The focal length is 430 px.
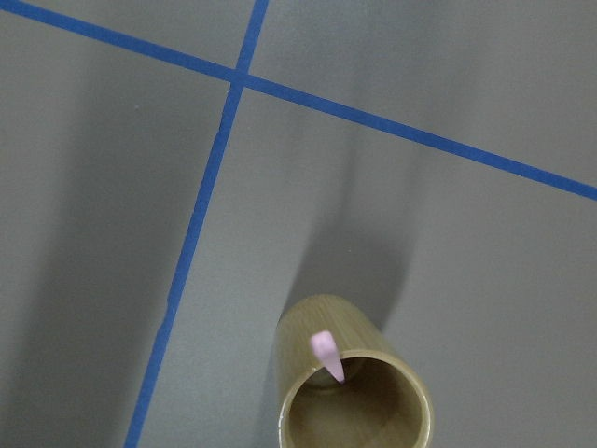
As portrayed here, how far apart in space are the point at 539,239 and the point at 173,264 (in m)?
0.300

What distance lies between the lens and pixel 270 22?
328mm

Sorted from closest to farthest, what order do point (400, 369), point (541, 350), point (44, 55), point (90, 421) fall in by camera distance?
point (400, 369), point (44, 55), point (90, 421), point (541, 350)

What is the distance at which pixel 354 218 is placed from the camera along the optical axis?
345 mm

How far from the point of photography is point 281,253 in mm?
343

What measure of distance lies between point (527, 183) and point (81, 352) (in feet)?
1.255

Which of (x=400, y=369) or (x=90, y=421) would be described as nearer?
(x=400, y=369)

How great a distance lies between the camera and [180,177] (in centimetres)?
33.3

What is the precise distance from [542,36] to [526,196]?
0.128m

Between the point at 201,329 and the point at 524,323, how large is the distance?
0.883 ft

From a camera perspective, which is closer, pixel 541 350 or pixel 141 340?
pixel 141 340

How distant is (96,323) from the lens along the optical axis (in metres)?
0.337

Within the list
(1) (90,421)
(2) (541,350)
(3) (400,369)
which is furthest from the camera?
(2) (541,350)

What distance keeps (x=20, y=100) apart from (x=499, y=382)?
0.442 m

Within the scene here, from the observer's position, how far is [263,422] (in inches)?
13.94

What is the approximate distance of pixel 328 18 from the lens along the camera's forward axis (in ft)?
1.086

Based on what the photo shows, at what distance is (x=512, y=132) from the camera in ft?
1.145

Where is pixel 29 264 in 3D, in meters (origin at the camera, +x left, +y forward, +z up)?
(0.207, 0.330, -0.032)

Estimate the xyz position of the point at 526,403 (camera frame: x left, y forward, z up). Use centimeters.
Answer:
(-19.5, 36.9, -15.6)

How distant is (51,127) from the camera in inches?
12.71

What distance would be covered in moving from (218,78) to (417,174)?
17.2 cm

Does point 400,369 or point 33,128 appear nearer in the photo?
point 400,369

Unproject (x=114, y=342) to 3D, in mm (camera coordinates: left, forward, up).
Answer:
(146, 339, -94)
